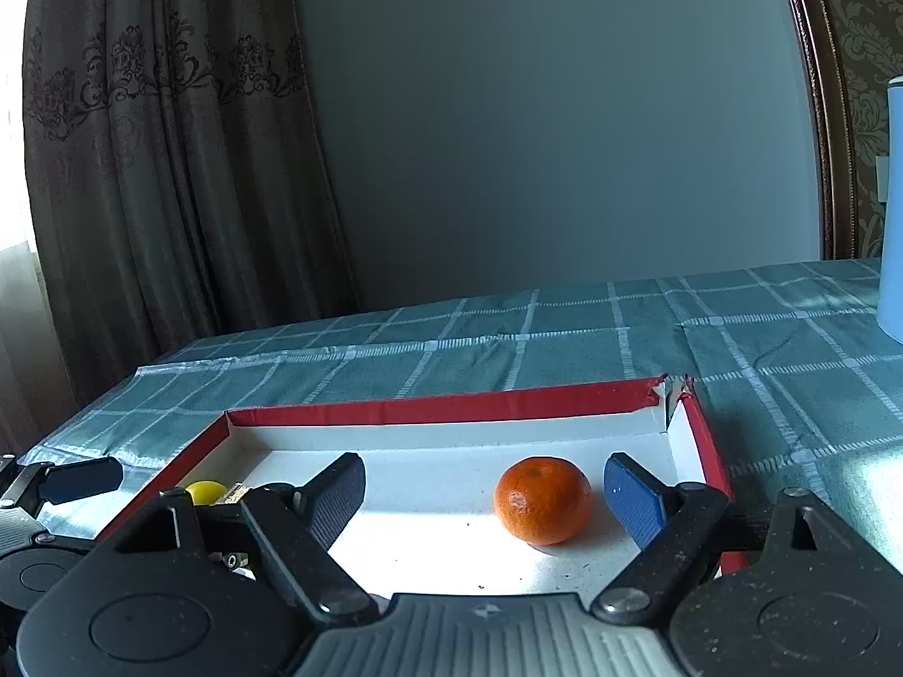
width (the mandarin at 541,499)	4 centimeters.
